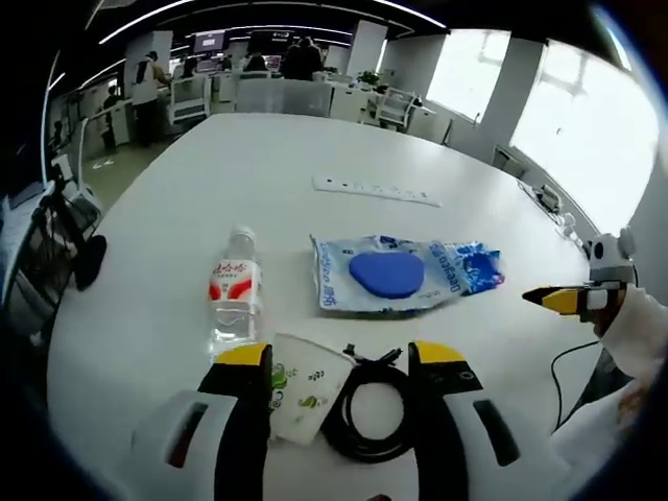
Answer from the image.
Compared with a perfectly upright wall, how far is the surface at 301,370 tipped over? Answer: 81°
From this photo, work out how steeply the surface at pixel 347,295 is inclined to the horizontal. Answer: 9°
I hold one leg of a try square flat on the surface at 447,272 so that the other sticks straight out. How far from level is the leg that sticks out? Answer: 57°
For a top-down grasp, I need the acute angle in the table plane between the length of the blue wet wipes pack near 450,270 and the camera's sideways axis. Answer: 7°
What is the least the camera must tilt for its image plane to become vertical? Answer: 46°
